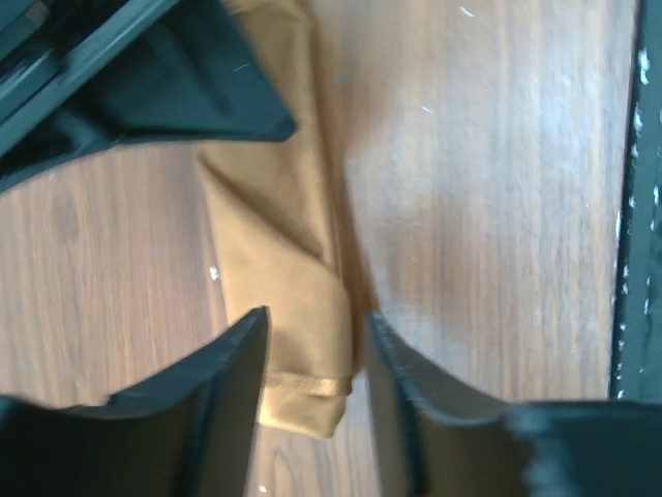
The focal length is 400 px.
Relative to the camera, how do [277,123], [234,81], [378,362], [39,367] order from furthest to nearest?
1. [39,367]
2. [277,123]
3. [234,81]
4. [378,362]

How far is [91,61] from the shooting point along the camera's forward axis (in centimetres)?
11.3

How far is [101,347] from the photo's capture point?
31.6cm

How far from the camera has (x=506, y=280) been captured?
0.206m

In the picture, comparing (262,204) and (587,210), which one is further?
(262,204)

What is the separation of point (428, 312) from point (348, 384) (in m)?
0.059

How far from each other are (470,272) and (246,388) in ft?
0.476

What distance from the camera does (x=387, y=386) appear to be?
8.0 centimetres

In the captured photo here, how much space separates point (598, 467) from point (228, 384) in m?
0.070

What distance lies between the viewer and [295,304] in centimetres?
22.4

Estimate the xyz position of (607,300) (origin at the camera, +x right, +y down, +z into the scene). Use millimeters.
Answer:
(129, 23, 190)

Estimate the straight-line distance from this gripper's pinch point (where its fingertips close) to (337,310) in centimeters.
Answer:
6.7

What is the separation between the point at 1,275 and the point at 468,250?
1.291 feet

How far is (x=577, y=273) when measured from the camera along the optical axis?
194 millimetres

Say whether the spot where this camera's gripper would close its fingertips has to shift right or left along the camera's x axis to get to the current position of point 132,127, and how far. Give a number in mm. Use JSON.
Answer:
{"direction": "left", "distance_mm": 64}

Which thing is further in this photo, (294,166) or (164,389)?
(294,166)

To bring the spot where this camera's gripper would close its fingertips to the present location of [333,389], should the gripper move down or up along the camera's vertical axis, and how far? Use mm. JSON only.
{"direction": "down", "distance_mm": 50}

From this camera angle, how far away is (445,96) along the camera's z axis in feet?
0.681

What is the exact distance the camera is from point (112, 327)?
310 mm

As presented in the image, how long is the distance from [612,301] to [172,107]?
210mm

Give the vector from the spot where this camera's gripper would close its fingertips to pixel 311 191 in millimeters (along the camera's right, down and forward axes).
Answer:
(-5, -56, 65)

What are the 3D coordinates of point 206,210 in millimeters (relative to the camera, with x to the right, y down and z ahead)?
(-87, -27, 267)

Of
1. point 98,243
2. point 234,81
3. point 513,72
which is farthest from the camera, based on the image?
point 98,243

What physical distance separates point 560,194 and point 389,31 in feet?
0.400

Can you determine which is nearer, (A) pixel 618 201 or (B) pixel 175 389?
(B) pixel 175 389

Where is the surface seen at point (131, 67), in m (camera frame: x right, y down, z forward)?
(-0.068, -0.061, 0.132)

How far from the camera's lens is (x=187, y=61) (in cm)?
14.0
